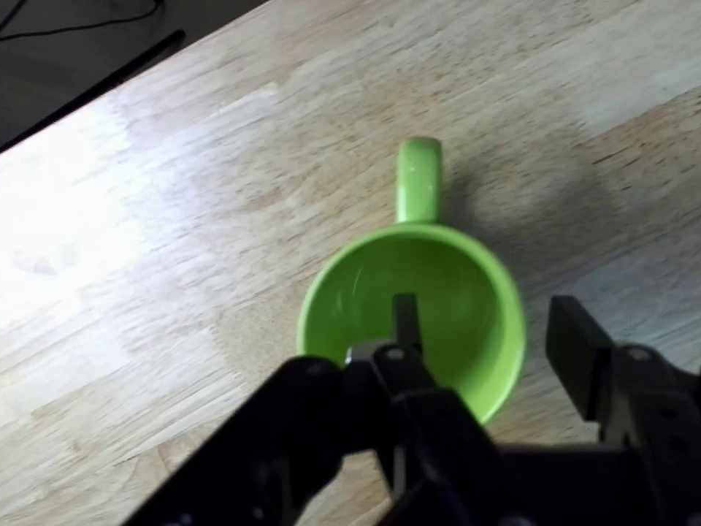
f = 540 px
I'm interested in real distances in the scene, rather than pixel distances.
the spot at [677, 86] distance from the spot at [163, 256] ... 11.3 in.
the spot at [163, 256] depth estimate ... 12.3 in.
spatial distance the spot at [164, 48] to the spot at [543, 378] ... 37.3 in.
the spot at [543, 378] depth from viewpoint ... 11.4 in.
depth reading for the spot at [117, 333] ... 12.7 in.
range to the spot at [415, 112] ... 11.0 in.
